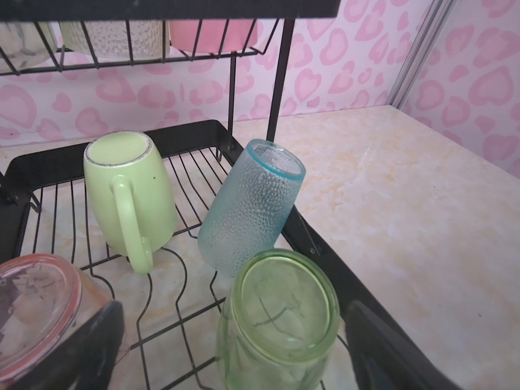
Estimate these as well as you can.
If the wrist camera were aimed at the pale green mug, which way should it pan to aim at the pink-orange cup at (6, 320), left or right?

left

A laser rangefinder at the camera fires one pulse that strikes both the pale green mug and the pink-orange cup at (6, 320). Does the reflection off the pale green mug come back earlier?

no

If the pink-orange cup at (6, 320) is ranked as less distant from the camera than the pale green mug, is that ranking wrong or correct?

correct

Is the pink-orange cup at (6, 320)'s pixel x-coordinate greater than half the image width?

no

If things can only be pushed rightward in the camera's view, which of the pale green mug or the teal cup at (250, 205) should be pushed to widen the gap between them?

the teal cup

